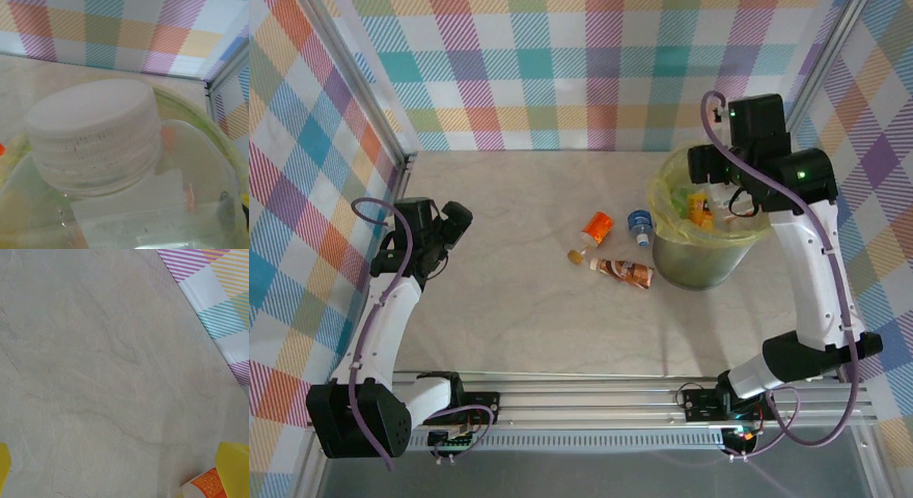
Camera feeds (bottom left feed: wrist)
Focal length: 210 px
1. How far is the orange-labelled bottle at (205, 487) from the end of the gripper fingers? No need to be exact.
around 345 millimeters
